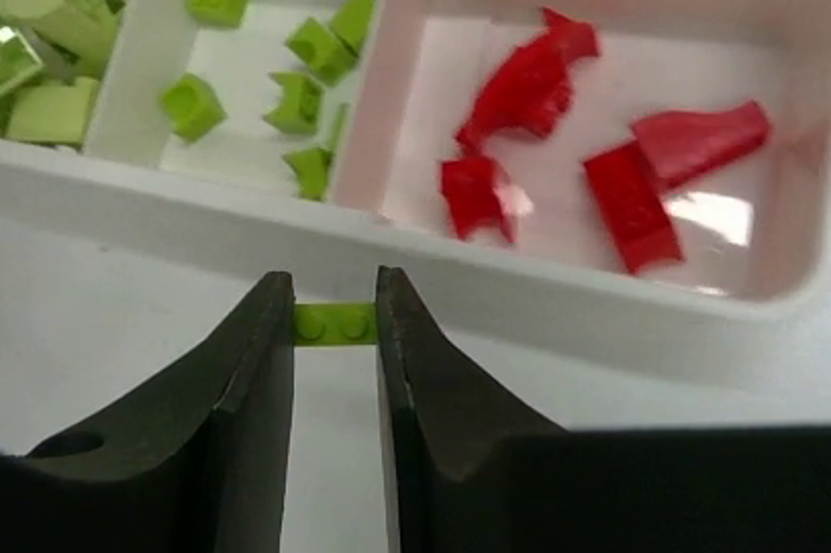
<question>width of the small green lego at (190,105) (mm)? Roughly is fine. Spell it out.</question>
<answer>Eighteen millimetres</answer>
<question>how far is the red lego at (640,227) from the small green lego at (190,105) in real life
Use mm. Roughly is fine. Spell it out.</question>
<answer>One hundred fifty-two millimetres</answer>
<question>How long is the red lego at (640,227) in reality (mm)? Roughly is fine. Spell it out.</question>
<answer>Thirty-three millimetres</answer>
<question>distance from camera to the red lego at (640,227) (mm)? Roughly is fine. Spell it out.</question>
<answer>Two hundred thirteen millimetres</answer>
